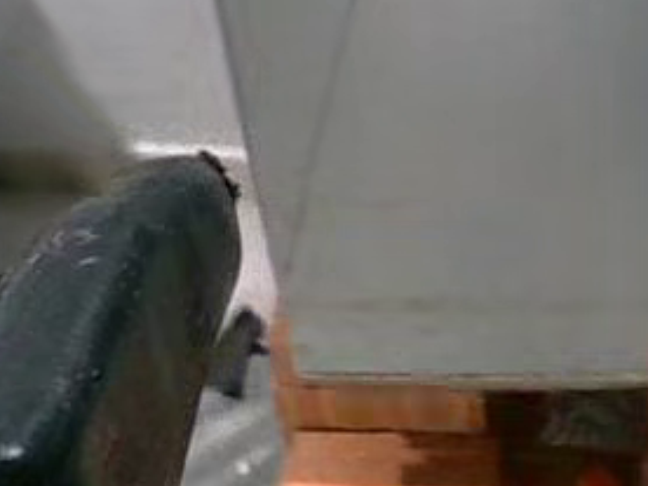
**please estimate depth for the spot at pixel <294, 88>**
The estimated depth of the spot at pixel <294, 88> from the camera is 651mm.

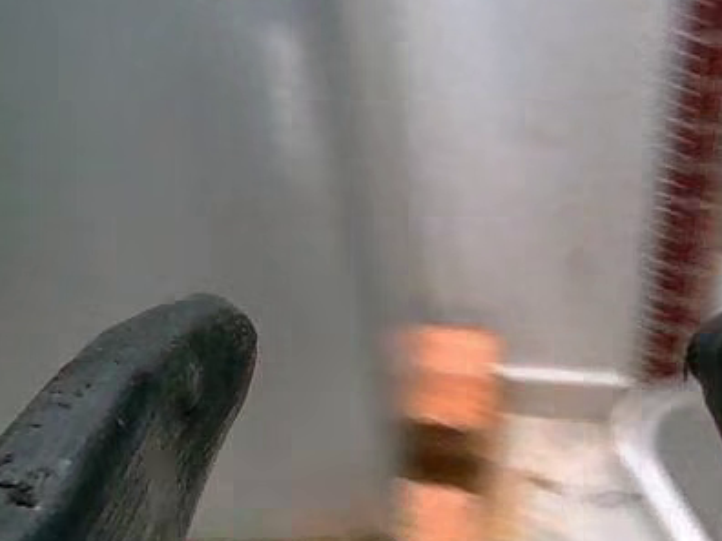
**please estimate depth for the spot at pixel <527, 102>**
The estimated depth of the spot at pixel <527, 102> from the camera is 866mm.

